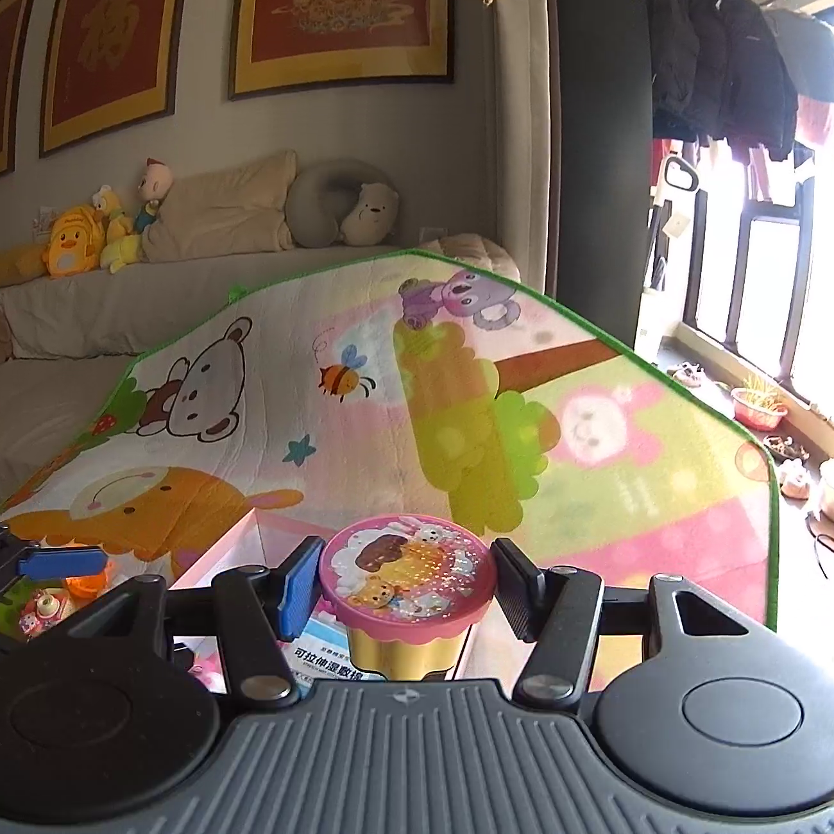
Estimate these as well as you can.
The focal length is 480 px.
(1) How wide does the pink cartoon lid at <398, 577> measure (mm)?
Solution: 44 millimetres
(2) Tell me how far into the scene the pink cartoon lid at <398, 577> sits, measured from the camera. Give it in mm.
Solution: 116 millimetres
